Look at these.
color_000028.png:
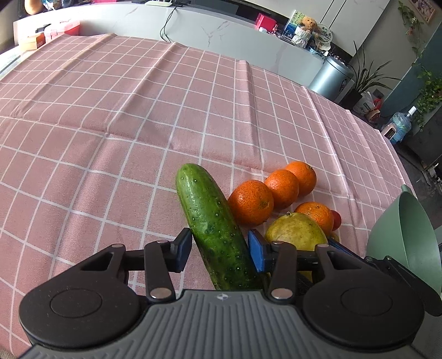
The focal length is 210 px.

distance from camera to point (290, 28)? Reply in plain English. Estimated at 1322 mm.
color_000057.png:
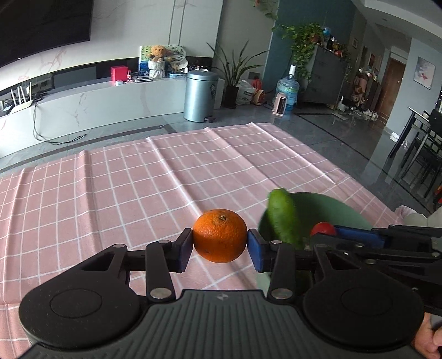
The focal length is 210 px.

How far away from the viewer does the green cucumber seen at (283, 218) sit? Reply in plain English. It's 217 mm away.
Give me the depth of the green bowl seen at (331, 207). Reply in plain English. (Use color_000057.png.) Around 285 mm.
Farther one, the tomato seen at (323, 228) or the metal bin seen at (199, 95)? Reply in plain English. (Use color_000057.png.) My answer is the metal bin.
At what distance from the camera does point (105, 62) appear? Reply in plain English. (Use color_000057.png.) Approximately 1306 mm.
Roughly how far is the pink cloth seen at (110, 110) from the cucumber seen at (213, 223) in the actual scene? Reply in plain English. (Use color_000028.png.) Straight line: 209 mm.
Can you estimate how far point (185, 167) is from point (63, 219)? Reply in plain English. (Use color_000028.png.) roughly 127 mm
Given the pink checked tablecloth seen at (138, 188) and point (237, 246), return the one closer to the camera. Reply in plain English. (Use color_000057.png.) Closer: point (237, 246)
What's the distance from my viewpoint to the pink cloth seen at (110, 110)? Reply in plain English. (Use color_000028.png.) Maybe 231 mm.
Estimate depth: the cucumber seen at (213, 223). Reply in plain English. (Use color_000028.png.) Roughly 139 mm.
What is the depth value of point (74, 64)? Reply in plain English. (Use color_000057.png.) The camera is 1116 mm from point (74, 64).
